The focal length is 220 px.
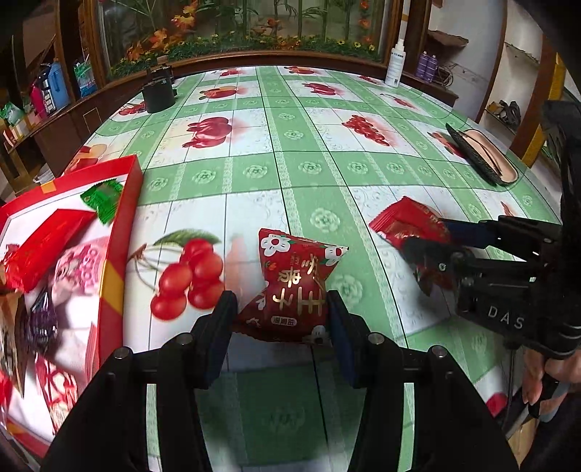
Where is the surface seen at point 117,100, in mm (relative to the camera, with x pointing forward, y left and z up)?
(872, 960, 814)

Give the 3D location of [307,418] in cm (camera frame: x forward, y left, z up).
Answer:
(8.8, -1.4, -9.4)

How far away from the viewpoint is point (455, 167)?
24.0 centimetres

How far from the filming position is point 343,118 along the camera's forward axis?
28.7cm

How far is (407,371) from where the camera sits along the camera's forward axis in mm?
60

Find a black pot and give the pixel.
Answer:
(157,95)

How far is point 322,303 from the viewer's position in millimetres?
103

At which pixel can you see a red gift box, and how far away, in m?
[115,246], 0.120 m

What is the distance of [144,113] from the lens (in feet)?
1.042

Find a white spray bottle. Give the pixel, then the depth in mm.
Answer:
(395, 68), 457 mm

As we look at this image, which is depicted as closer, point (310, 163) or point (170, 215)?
point (170, 215)

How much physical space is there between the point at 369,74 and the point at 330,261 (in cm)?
150.3

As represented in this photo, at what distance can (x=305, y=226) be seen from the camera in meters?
0.163

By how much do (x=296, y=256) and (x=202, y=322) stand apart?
0.181 ft

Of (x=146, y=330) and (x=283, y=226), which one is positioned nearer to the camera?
(x=146, y=330)

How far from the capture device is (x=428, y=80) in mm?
955

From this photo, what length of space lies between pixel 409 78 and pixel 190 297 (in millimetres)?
1615

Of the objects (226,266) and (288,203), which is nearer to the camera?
(226,266)

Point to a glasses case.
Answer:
[479,155]

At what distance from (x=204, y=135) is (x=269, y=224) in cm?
16.4

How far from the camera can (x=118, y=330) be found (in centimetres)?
10.0
